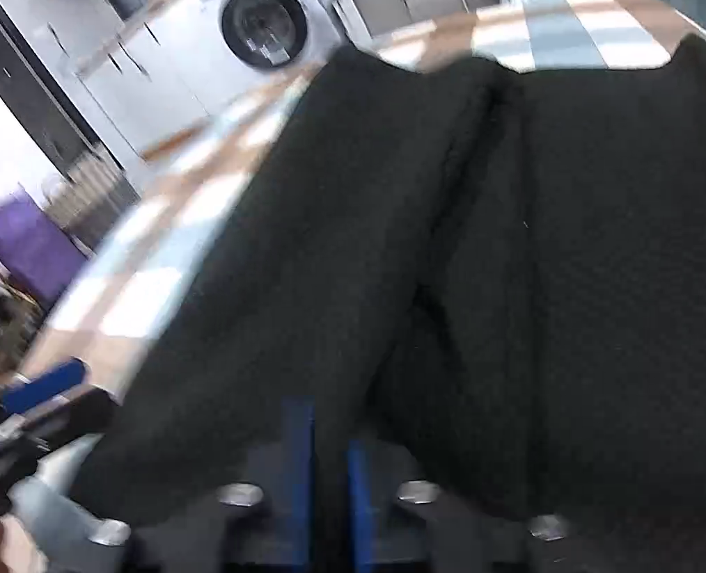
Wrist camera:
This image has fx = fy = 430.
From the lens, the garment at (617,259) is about 6 inches away.
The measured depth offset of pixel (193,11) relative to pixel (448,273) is 77 inches.
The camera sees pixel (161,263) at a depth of 13 inches.
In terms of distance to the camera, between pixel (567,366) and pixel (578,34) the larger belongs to pixel (578,34).
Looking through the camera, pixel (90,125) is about 121 inches away.
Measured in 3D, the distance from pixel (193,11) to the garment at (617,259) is 112 inches.
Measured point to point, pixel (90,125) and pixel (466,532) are 162 inches apart.
